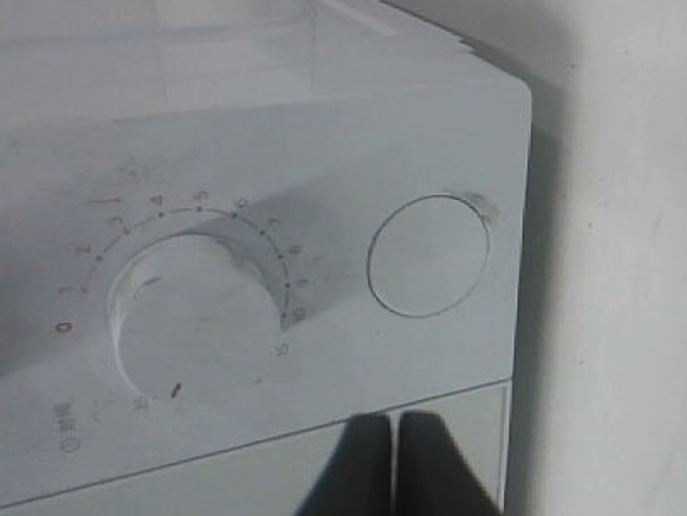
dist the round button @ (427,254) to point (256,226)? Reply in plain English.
Between the round button @ (427,254) and point (256,226), the distance is 48 mm.

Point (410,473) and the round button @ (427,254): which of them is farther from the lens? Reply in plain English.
Comparing the round button @ (427,254) and point (410,473), the more distant object is the round button @ (427,254).

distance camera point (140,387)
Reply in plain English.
The depth of point (140,387) is 192 mm.

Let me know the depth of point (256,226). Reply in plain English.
From the lens, point (256,226) is about 203 mm away.

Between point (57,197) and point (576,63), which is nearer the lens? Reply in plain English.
Checking point (576,63) against point (57,197), the one with less depth is point (57,197).

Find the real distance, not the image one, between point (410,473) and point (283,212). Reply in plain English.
The vector from point (410,473) to point (283,212) has a length of 114 mm.

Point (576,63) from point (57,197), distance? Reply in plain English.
The vector from point (576,63) to point (57,197) has a length of 135 mm.

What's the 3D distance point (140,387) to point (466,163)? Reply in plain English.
A string stretched from point (140,387) to point (466,163) would measure 97 mm.

